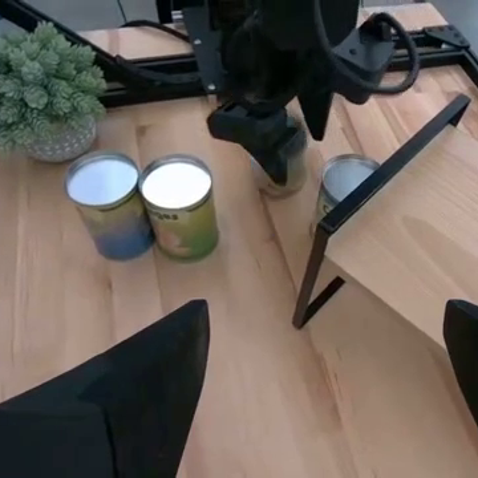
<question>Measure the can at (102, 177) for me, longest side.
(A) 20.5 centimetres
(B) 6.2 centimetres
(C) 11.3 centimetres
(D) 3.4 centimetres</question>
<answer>C</answer>
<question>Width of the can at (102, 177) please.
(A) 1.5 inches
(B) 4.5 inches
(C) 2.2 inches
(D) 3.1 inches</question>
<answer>C</answer>
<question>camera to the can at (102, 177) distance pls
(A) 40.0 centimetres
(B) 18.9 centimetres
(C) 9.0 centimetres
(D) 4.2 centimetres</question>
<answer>A</answer>
